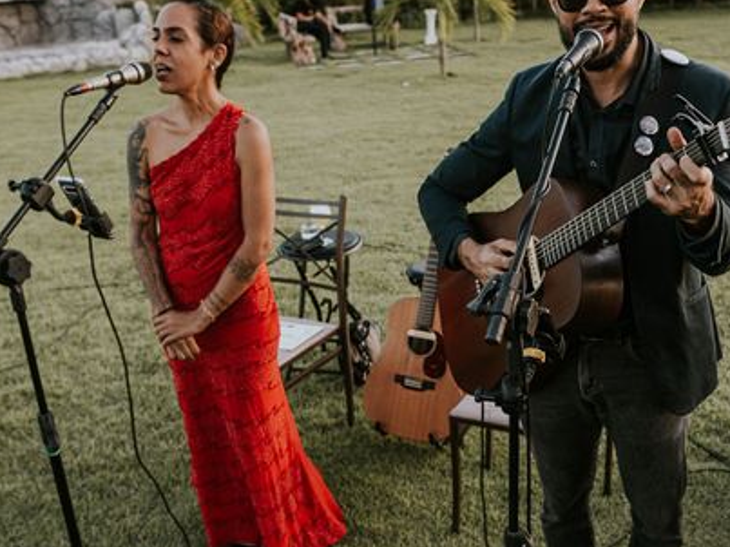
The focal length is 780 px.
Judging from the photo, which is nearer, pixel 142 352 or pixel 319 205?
pixel 319 205

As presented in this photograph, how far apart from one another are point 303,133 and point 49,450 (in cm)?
993

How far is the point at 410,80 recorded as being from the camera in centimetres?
1603

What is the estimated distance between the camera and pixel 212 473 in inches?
137

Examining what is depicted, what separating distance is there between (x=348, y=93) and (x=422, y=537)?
12523 millimetres

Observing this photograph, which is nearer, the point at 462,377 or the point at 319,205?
the point at 462,377

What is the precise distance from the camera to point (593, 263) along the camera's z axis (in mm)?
2163

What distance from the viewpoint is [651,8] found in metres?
26.2

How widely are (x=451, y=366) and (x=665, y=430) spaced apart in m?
0.89

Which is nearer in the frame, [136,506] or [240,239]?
[240,239]

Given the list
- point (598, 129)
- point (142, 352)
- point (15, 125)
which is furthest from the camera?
point (15, 125)

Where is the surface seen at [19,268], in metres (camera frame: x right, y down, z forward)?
(-1.00, -0.01, 2.37)

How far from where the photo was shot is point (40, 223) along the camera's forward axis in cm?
905

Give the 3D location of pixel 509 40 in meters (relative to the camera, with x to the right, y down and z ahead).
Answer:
(3.85, -6.11, 20.81)

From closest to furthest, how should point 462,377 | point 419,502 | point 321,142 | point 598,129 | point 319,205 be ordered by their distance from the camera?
point 598,129, point 462,377, point 419,502, point 319,205, point 321,142

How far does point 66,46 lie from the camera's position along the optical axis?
2373 centimetres

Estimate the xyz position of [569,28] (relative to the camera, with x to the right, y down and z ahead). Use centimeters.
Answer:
(56, -66, 213)

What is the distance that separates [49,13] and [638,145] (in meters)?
26.1

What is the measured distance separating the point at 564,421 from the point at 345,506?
178 cm

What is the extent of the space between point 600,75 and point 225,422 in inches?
81.6

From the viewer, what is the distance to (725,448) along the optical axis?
13.1ft

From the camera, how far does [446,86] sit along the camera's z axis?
15.0m

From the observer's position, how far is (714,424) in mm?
4202
